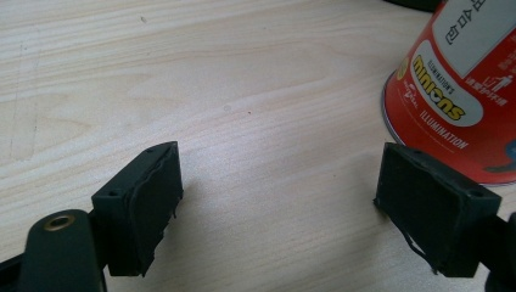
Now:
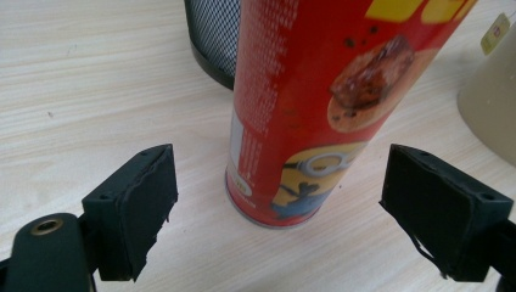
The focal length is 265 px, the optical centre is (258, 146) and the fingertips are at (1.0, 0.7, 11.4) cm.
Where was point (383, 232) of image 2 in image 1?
out of view
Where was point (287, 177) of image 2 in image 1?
out of view
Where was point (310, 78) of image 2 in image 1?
out of view
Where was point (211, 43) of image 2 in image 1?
out of view
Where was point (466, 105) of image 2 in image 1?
out of view
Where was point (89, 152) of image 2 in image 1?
[193, 65]
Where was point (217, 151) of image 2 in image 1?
[364, 72]
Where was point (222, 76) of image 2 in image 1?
out of view
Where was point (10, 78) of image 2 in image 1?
out of view
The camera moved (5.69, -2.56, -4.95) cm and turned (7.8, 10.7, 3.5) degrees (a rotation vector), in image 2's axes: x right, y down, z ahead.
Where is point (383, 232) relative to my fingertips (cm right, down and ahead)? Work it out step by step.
In image 1: out of view, so can't triangulate
Estimated depth ≈ 17.4 cm
Right of the camera = (x - centre x) × depth / focal length = (383 - 258) × 17.4 / 265 = 8.2 cm
Down from the camera = (y - centre y) × depth / focal length = (232 - 146) × 17.4 / 265 = 5.6 cm
From the fingertips = (right, down, depth) - fingertips = (8.2, 5.6, 17.4) - (1.0, 0.7, 11.4) = (7.2, 4.9, 6.0) cm
If I closed now, would that point be between the fingertips? no
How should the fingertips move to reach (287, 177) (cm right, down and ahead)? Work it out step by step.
In image 1: out of view, so can't triangulate
Estimated depth ≈ 12.0 cm
Right of the camera = (x - centre x) × depth / focal length = (287 - 258) × 12.0 / 265 = 1.3 cm
Down from the camera = (y - centre y) × depth / focal length = (177 - 146) × 12.0 / 265 = 1.4 cm
From the fingertips = (right, down, depth) - fingertips = (1.3, 1.4, 12.0) - (1.0, 0.7, 11.4) = (0.3, 0.7, 0.6) cm
If I closed now, would that point be between the fingertips? yes
